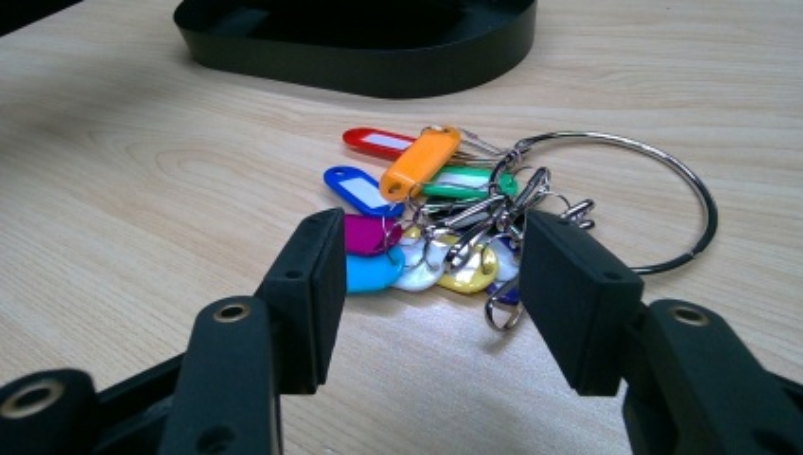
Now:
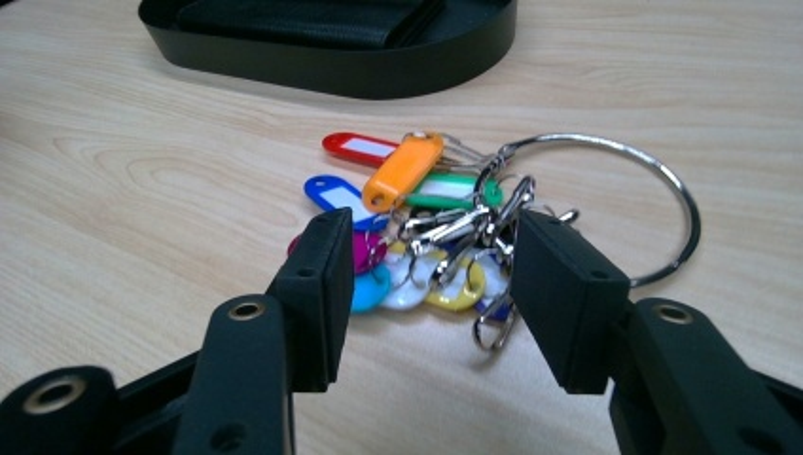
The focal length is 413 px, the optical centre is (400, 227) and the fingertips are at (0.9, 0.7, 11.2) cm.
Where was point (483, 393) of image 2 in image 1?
[495, 373]
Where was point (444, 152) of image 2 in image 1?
[461, 146]
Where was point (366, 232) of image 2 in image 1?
[382, 217]
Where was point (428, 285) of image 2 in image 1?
[442, 267]
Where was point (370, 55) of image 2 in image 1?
[391, 57]
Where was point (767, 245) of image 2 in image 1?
[788, 239]
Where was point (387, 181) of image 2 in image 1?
[404, 171]
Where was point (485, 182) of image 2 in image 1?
[501, 174]
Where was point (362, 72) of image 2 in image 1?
[383, 71]
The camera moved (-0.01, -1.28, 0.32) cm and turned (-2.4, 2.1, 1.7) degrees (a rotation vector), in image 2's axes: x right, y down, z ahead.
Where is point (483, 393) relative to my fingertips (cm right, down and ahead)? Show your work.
Same point in image 1: (495, 373)
Lens distortion: small
With the camera's turn undone = (495, 373) rotated by (2.4, -2.1, -1.7) degrees = (482, 350)
Parallax in y = 350 - 393 = -43 px
Pixels from centre = 350 - 227 = 123 px
Depth = (focal length × move down - pixels from centre × move ahead) / parallax = (413 × (-1.28) - 123 × 0.32) / (-43) = (-528.64 - 39.36) / (-43) = -568 / (-43) = 13.2 cm
Right of the camera = (x - centre x) × depth / focal length = (483 - 400) × 13.2 / 413 = 2.7 cm
Down from the camera = (y - centre y) × depth / focal length = (393 - 227) × 13.2 / 413 = 5.3 cm
Offset = (right, down, depth) - fingertips = (2.7, 5.3, 13.2) - (0.9, 0.7, 11.2) = (1.8, 4.6, 2.0) cm
Between the fingers? no
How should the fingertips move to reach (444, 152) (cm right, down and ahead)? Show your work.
Same point in image 1: (461, 146)
Lens distortion: small
With the camera's turn undone = (461, 146) rotated by (2.4, -2.1, -1.7) degrees = (443, 127)
Parallax in y = 127 - 152 = -25 px
Pixels from centre = 127 - 227 = -100 px
Depth = (focal length × move down - pixels from centre × move ahead) / parallax = (413 × (-1.28) - (-100) × 0.32) / (-25) = (-528.64 - (-32)) / (-25) = -496.64 / (-25) = 19.9 cm
Right of the camera = (x - centre x) × depth / focal length = (444 - 400) × 19.9 / 413 = 2.1 cm
Down from the camera = (y - centre y) × depth / focal length = (152 - 227) × 19.9 / 413 = -3.6 cm
Offset = (right, down, depth) - fingertips = (2.1, -3.6, 19.9) - (0.9, 0.7, 11.2) = (1.2, -4.3, 8.7) cm
Between the fingers? no
